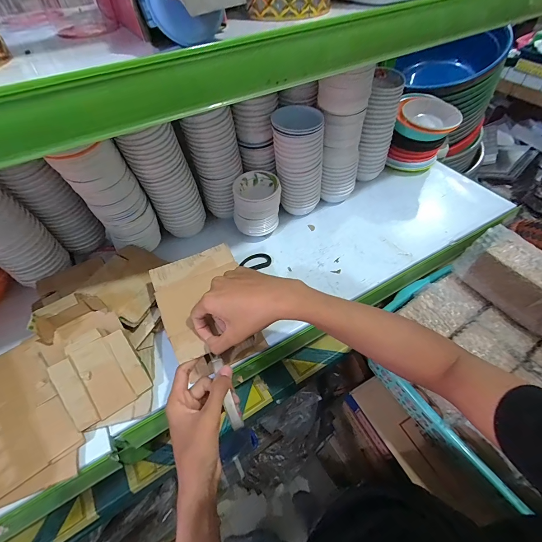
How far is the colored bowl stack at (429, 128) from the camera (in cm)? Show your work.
Edge pixels: (430, 94), (413, 172)
True size ≈ 19.1 cm
Size in the image = √((430 − 413)² + (172 − 94)²) = 80 px
Focal length ≈ 290 px
Depth = focal length × true size / size in the image = 290 × 19.1 / 80 = 69.2 cm
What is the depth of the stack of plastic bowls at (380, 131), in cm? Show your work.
Edge pixels: (392, 68), (366, 181)
True size ≈ 25.4 cm
Size in the image = √((392 − 366)² + (181 − 68)²) = 116 px
Depth = focal length × true size / size in the image = 290 × 25.4 / 116 = 63.5 cm
